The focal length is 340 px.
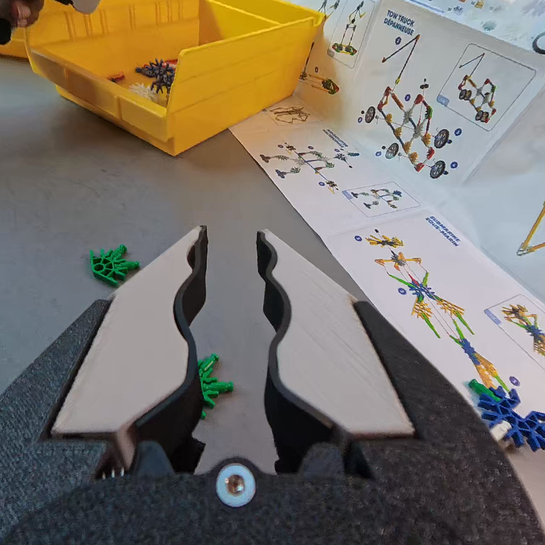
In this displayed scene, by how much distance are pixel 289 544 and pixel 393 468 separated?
0.076 feet

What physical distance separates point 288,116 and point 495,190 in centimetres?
26.0

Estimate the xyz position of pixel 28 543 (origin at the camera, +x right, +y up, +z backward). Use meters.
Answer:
(-0.033, -0.036, -0.042)

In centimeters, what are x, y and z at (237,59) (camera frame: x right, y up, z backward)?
(-4.0, 21.4, -33.3)

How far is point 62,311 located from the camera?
0.202m

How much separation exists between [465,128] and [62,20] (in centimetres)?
43.9

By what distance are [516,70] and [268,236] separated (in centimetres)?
31.6

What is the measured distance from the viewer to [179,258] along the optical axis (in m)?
0.110

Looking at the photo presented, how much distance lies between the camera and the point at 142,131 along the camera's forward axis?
1.100 ft

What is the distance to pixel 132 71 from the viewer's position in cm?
44.9

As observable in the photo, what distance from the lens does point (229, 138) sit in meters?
0.391

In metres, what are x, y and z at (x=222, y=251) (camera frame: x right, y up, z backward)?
(-0.044, 0.018, -0.270)

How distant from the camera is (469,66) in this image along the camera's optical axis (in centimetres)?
33.6

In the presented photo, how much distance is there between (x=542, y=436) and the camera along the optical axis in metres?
0.217

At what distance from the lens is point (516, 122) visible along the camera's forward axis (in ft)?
1.050

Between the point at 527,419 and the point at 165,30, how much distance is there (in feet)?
1.934

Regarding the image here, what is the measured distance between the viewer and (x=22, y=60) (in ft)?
1.363
